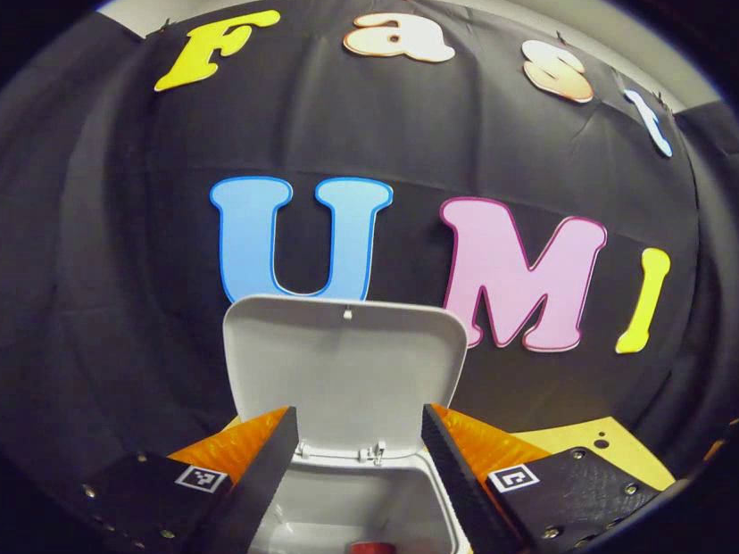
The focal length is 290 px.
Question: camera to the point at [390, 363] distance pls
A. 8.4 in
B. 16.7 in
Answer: A.

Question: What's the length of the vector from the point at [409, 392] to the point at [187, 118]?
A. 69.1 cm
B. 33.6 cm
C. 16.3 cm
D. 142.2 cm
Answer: A.

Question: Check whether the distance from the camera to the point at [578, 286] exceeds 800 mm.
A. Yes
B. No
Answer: B.

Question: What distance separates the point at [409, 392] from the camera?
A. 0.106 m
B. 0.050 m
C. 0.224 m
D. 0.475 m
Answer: C.

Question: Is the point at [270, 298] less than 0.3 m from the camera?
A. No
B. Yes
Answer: B.

